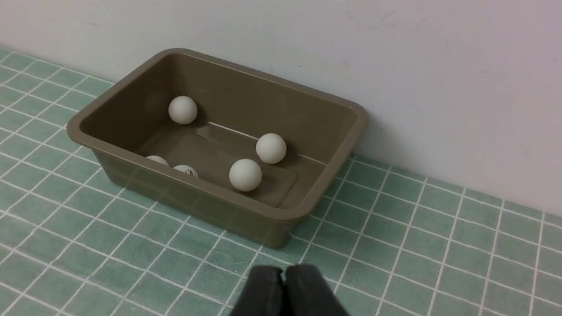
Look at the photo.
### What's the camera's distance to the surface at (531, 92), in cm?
It's about 63.8 cm away.

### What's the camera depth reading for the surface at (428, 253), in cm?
I'd say 66.1 cm.

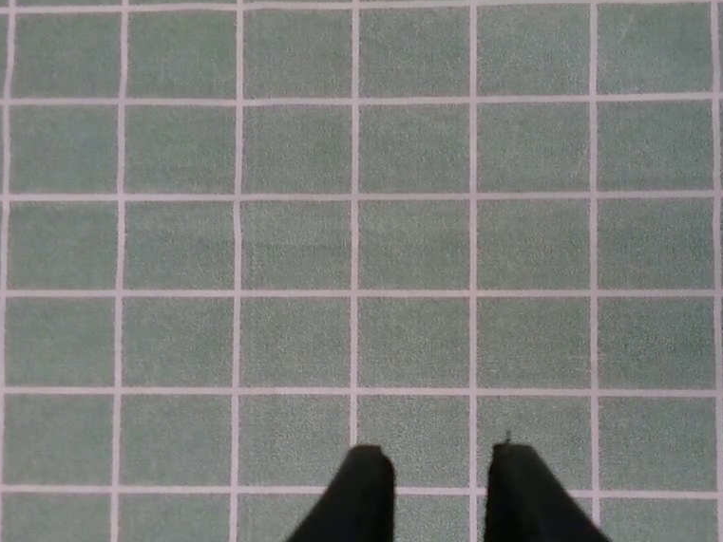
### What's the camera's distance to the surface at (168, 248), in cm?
It's about 35.4 cm away.

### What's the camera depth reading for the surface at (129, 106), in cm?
I'd say 36.1 cm.

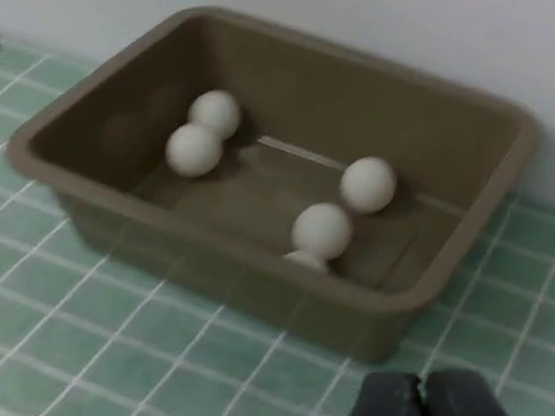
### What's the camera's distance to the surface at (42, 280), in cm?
It's about 71.9 cm away.

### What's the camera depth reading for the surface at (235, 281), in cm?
I'd say 65.6 cm.

